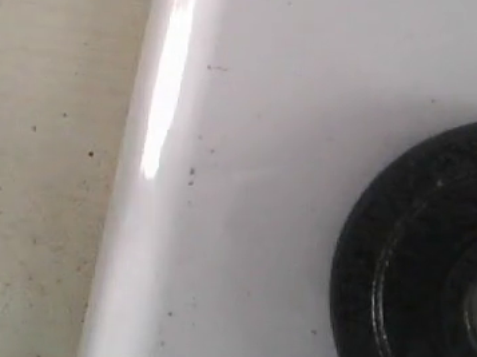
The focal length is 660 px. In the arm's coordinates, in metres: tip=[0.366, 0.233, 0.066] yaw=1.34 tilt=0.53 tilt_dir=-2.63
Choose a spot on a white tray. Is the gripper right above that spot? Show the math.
White tray: pixel (242, 87)
Going straight down, the gripper lands at: (305, 235)
Error right in the image ≈ -0.020 m
Error up in the image ≈ 0.041 m
Image right, in the arm's axes = (cos(yaw), sin(yaw)) = (cos(1.34), sin(1.34)) = (0.229, 0.973)
Image up, in the arm's axes = (-sin(yaw), cos(yaw)) = (-0.973, 0.229)
Move = error right × image right + error up × image up = -0.020 × (0.229, 0.973) + 0.041 × (-0.973, 0.229) = (-0.044, -0.010) m
New position = tip + move = (0.366, 0.233) + (-0.044, -0.010) = (0.322, 0.223) m
Length of the move = √((-0.044)² + (-0.010)²) = 0.045 m
Lined up (within 0.02 m)? 0.045 ≥ 0.02, so no
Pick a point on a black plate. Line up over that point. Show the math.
Black plate: pixel (429, 261)
Going straight down, the gripper lands at: (305, 235)
Error right in the image ≈ 0.033 m
Error up in the image ≈ -0.001 m
Image right, in the arm's axes = (cos(yaw), sin(yaw)) = (cos(1.34), sin(1.34)) = (0.229, 0.973)
Image up, in the arm's axes = (-sin(yaw), cos(yaw)) = (-0.973, 0.229)
Move = error right × image right + error up × image up = 0.033 × (0.229, 0.973) + (-0.001) × (-0.973, 0.229) = (0.009, 0.032) m
New position = tip + move = (0.366, 0.233) + (0.009, 0.032) = (0.375, 0.265) m
Length of the move = √(0.009² + 0.032²) = 0.033 m
Already lined up (within 0.02 m)? 0.033 ≥ 0.02, so no
